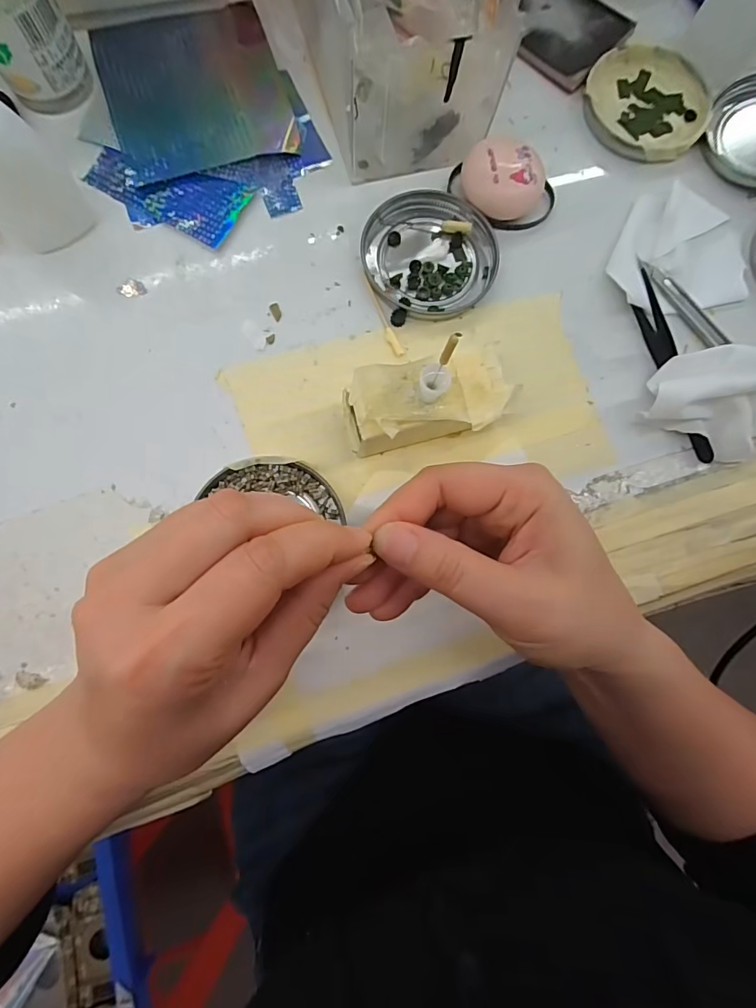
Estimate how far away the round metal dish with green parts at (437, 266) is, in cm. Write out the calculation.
Opposite edges: (360, 258), (499, 258)
Physical size ≈ 8.2 cm
Apparent size = 499 − 360 = 139 px
Focal length ≈ 460 px
Distance = focal length × physical size ÷ apparent size = 460 × 8.2 ÷ 139 = 27.1 cm
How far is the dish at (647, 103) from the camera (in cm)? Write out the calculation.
Opposite edges: (583, 103), (711, 103)
Physical size ≈ 8.3 cm
Apparent size = 711 − 583 = 128 px
Distance = focal length × physical size ÷ apparent size = 460 × 8.3 ÷ 128 = 29.8 cm
